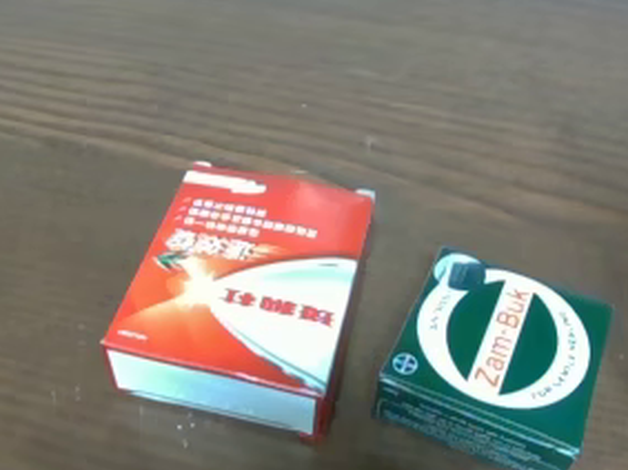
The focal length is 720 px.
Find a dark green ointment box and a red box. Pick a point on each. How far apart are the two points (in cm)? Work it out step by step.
Dark green ointment box: pixel (493, 358), depth ≈ 22.7 cm
Red box: pixel (223, 342), depth ≈ 22.2 cm
Gap across the image ≈ 8.5 cm
Depth gap = 22.7 − 22.2 = 0.5 cm
Distance = √(gap across the image² + depth gap²) = √(8.5² + 0.5²) = 8.5 cm
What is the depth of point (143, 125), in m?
0.33
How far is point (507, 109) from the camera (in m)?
0.35
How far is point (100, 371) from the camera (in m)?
0.25
